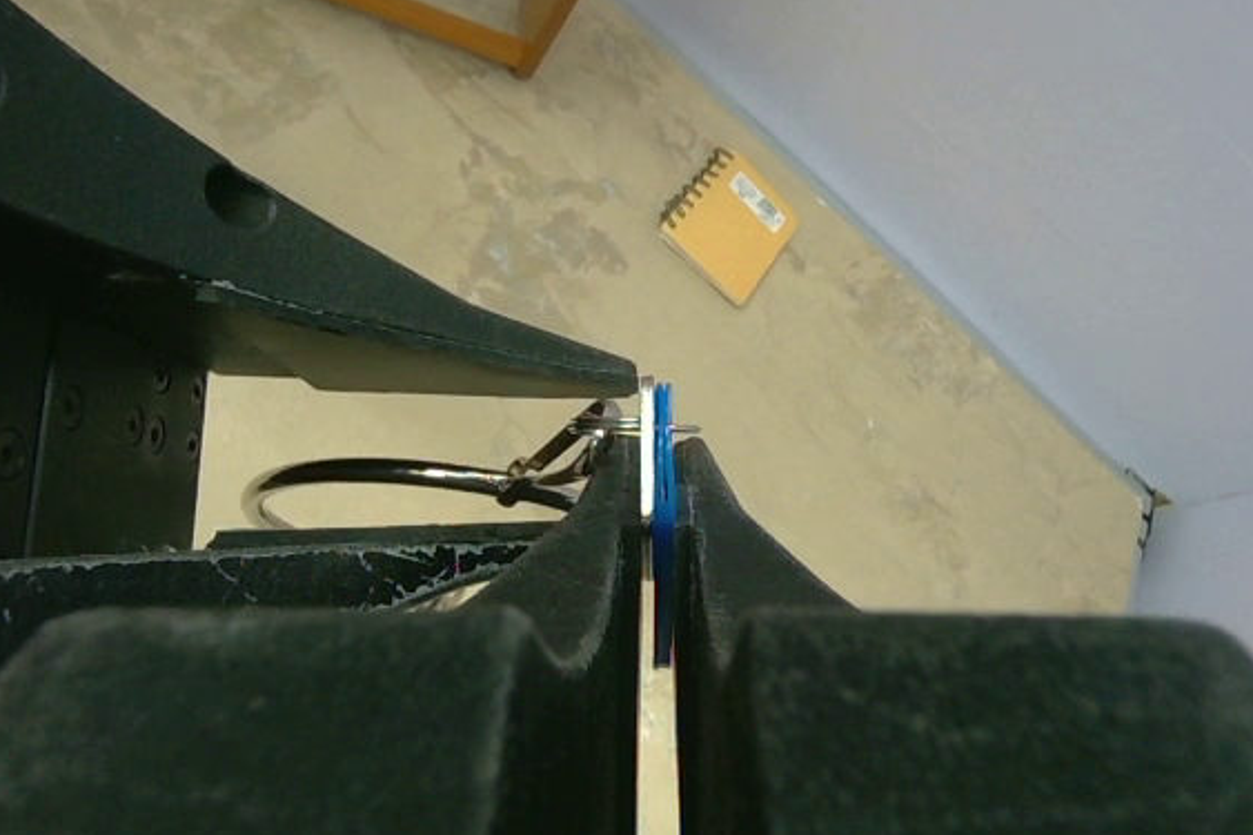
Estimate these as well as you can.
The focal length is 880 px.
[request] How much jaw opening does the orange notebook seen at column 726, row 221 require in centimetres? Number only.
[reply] 8.5
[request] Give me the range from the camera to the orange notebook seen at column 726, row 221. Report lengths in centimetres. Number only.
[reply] 63.3
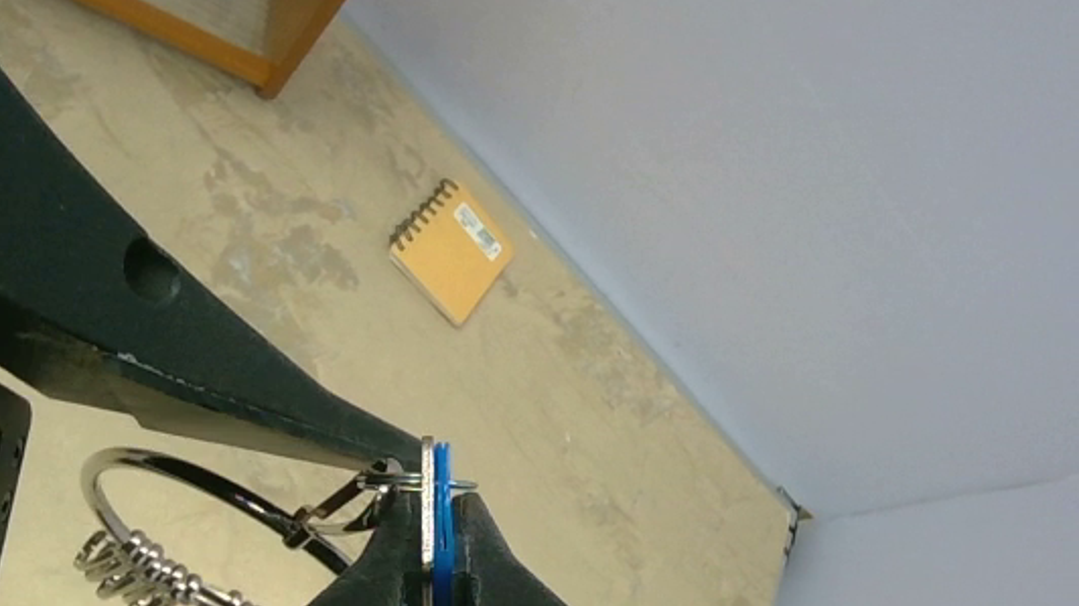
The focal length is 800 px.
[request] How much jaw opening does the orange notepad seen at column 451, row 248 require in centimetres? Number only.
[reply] 8.5
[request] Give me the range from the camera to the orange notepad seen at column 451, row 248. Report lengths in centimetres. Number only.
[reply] 63.0
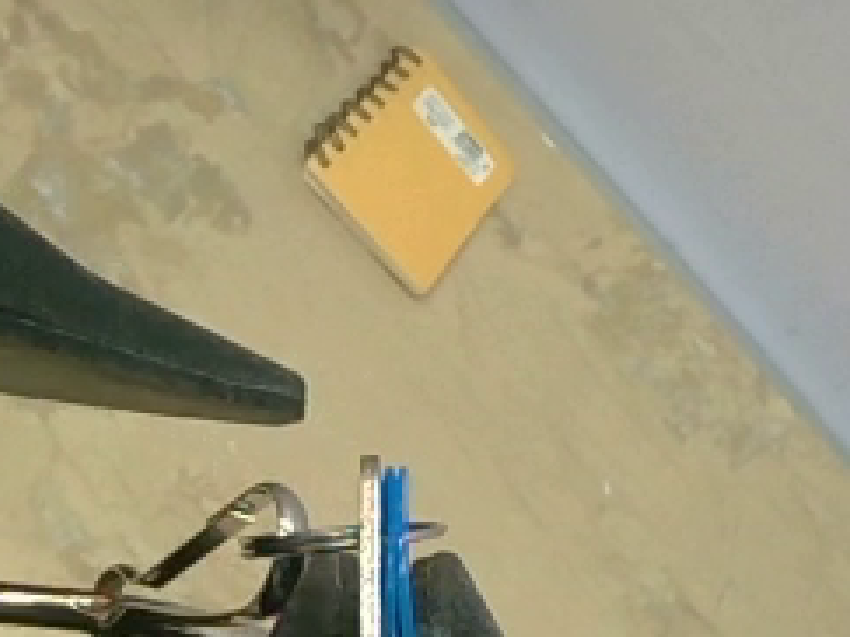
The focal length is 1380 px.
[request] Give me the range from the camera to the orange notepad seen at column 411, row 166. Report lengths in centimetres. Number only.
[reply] 63.8
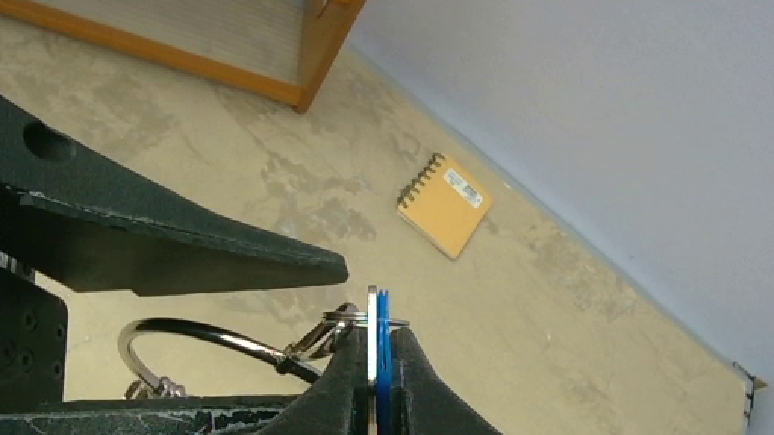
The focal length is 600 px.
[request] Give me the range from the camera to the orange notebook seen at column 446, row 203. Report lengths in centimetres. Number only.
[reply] 63.5
